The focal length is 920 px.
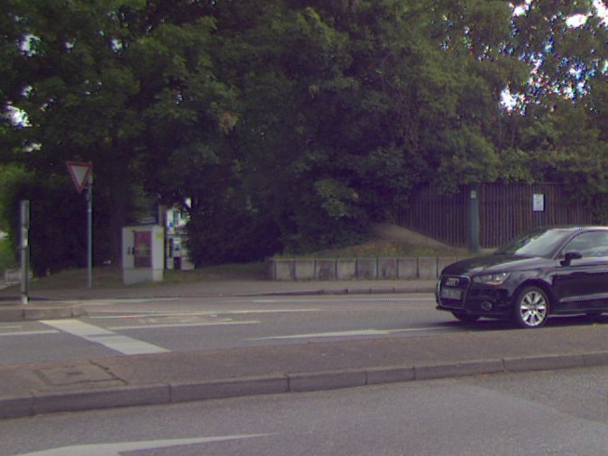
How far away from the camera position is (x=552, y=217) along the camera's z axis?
80.3 ft

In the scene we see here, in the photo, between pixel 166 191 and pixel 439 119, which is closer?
pixel 439 119

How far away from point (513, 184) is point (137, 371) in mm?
18020

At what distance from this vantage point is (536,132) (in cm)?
2835

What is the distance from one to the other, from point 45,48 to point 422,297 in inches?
557

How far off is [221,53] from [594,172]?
10496 millimetres

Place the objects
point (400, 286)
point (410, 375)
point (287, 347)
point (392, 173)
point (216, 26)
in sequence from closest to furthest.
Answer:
point (410, 375) → point (287, 347) → point (400, 286) → point (392, 173) → point (216, 26)

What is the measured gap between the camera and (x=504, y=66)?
2554 centimetres

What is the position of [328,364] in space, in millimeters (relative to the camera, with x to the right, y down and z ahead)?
(233, 1138, 8050)

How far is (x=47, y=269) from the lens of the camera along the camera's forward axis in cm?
2963

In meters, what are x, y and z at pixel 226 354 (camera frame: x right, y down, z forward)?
(-0.68, 1.09, 8.42)

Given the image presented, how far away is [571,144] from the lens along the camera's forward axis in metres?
24.2

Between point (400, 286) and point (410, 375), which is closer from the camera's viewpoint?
point (410, 375)

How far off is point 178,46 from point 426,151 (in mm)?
6924

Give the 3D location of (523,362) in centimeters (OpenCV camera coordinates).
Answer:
(216, 126, 880)

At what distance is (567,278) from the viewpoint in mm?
12506

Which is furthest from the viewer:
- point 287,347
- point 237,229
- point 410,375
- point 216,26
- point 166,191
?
point 166,191

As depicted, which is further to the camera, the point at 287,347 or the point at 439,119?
the point at 439,119

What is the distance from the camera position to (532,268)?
41.1 feet

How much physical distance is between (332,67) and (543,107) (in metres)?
5.88

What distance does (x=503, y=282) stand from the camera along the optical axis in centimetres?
1274

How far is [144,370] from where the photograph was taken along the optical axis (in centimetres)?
765

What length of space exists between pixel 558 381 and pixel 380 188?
57.5 ft
